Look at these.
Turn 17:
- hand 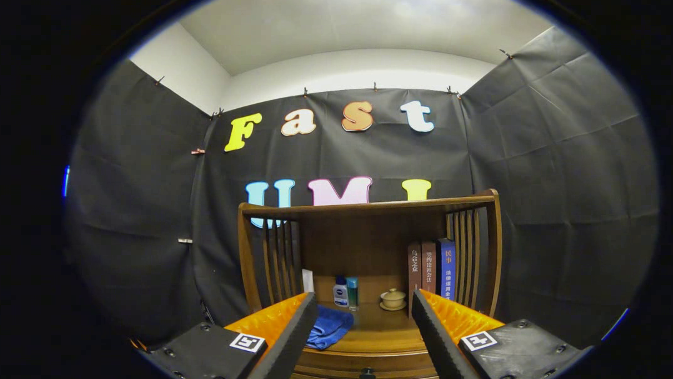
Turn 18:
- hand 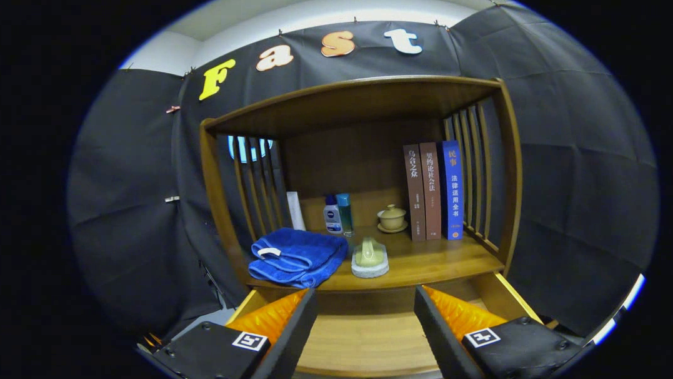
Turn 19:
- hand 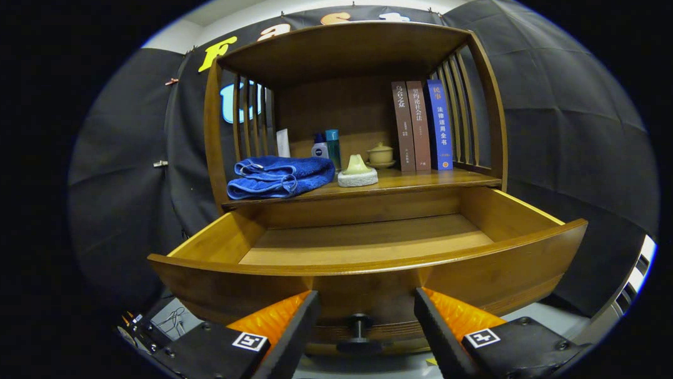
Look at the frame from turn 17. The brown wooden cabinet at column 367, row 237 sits 69.2 cm from the camera.
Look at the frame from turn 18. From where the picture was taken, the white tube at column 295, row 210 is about 59.8 cm away.
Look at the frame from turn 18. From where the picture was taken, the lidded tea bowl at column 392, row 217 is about 52.6 cm away.
